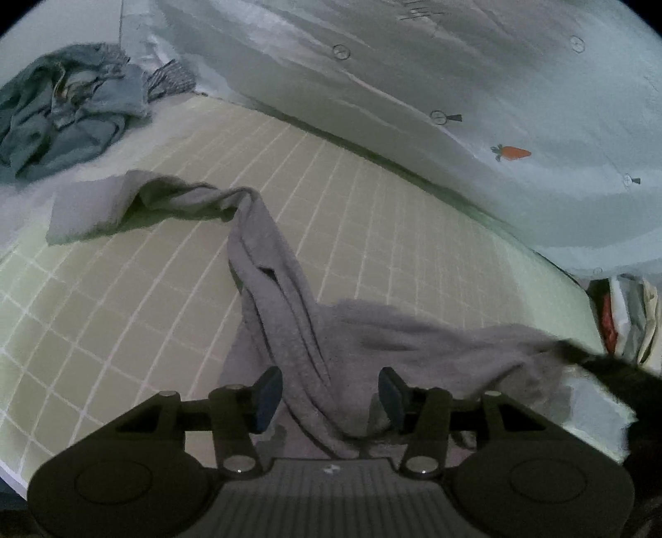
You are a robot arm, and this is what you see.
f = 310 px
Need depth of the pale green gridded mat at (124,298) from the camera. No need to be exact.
232 millimeters

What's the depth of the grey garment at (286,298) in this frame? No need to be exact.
271 millimeters

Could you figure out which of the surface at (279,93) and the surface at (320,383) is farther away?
The surface at (279,93)

